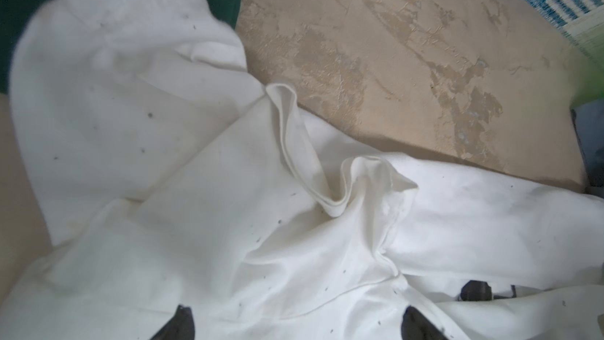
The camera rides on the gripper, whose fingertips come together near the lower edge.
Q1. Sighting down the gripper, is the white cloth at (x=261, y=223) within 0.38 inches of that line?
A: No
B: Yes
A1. A

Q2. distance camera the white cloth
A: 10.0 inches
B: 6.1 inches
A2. B

